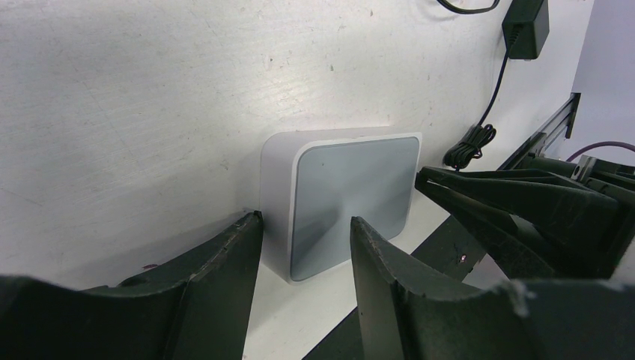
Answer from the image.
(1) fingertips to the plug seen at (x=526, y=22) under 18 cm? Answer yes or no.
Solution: No
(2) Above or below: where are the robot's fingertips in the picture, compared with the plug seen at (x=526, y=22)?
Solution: Below
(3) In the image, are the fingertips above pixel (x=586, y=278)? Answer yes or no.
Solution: Yes
